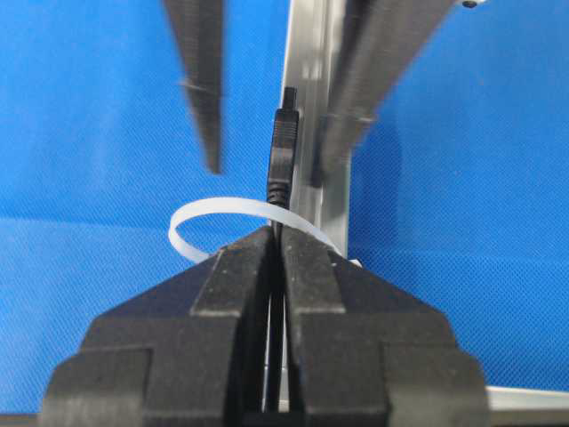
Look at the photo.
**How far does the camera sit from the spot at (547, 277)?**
9.0 inches

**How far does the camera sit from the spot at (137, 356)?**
2.9 inches

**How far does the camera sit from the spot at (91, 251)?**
9.1 inches

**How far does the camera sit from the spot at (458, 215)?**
9.5 inches

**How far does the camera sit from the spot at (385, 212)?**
9.5 inches

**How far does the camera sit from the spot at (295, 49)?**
9.6 inches

